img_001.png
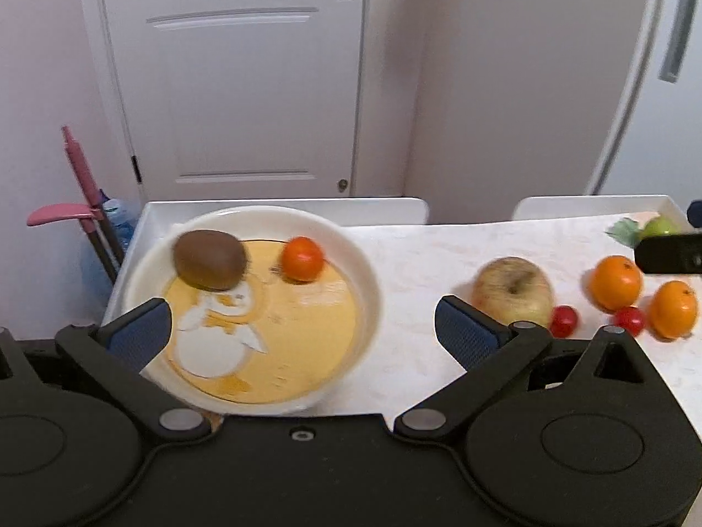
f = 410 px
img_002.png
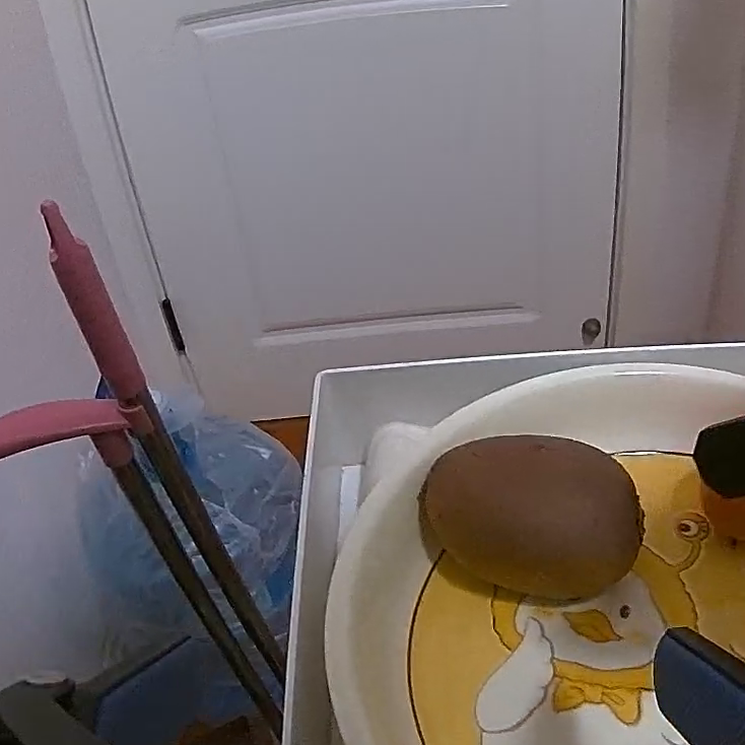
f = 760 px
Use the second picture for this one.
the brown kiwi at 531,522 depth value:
21 cm
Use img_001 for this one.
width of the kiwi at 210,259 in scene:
6 cm
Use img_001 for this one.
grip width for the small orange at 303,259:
4 cm
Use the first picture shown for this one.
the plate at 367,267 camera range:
33 cm
